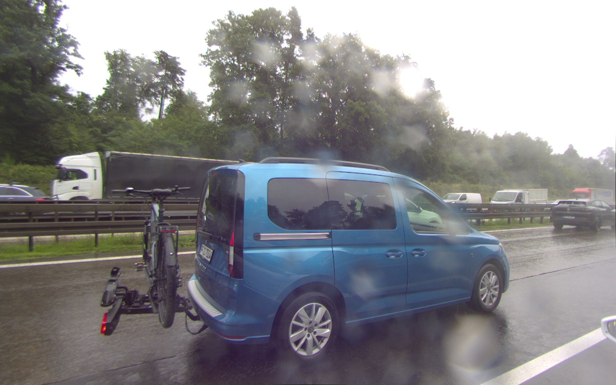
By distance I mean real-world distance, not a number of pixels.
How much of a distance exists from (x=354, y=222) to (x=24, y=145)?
1862 inches

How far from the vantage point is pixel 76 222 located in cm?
786

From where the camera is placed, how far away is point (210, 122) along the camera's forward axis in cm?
4154

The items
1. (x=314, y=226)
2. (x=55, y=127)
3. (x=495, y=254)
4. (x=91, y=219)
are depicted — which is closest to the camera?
(x=314, y=226)

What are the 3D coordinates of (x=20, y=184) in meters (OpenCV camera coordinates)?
(-24.82, -0.80, 27.00)

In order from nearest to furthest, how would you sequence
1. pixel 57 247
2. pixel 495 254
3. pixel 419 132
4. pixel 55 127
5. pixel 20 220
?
1. pixel 495 254
2. pixel 20 220
3. pixel 57 247
4. pixel 55 127
5. pixel 419 132

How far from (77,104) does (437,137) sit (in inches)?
2434

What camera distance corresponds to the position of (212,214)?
2479 millimetres

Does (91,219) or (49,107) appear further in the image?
(49,107)

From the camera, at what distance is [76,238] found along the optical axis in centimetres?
880

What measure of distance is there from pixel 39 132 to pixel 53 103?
23.3 ft

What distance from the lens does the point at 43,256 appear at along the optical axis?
23.9ft

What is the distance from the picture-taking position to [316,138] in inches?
2314

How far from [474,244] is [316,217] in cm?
232

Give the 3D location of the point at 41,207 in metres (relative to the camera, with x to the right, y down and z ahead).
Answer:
(-6.51, 0.29, 7.65)

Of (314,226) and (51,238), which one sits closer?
(314,226)

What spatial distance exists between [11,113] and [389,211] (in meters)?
46.3

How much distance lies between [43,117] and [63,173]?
9.68m

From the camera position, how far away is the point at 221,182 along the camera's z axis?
2.56 metres

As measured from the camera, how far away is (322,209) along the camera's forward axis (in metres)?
2.93

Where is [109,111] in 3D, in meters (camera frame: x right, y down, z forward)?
(-37.32, -14.85, 58.76)

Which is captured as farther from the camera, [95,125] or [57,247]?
[95,125]

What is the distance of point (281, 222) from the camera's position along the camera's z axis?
2.83 m
